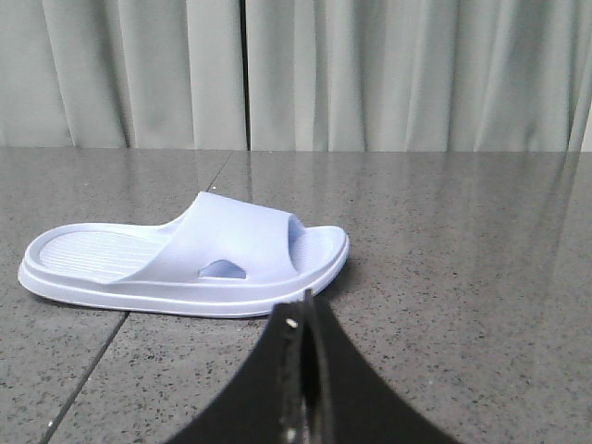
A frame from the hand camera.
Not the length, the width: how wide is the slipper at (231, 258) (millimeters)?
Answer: Something like 72 mm.
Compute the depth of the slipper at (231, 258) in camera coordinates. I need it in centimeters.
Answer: The slipper at (231, 258) sits about 30.4 cm away.
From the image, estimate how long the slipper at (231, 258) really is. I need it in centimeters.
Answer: About 22.9 cm, I think.
